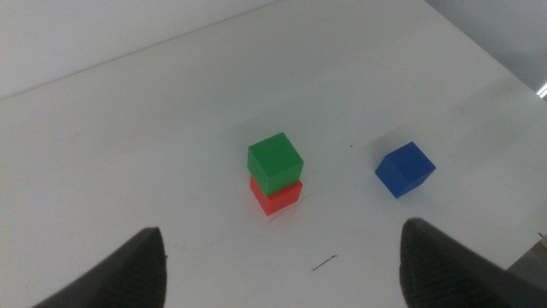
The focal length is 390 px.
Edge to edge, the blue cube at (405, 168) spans 6.7 cm.
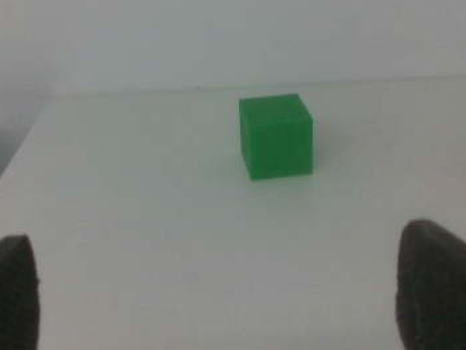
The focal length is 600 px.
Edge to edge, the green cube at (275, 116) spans 5.5 cm.
